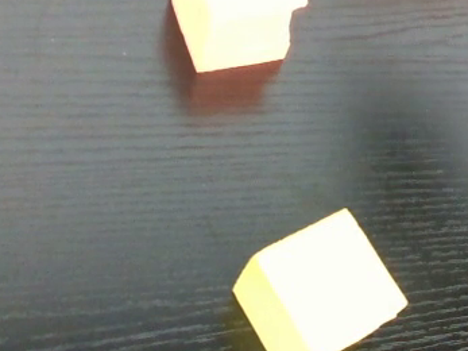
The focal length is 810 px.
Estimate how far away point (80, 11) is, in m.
0.309
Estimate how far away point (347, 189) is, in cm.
30.8
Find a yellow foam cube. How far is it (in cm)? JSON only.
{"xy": [316, 292], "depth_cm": 24.6}
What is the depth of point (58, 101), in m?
0.292
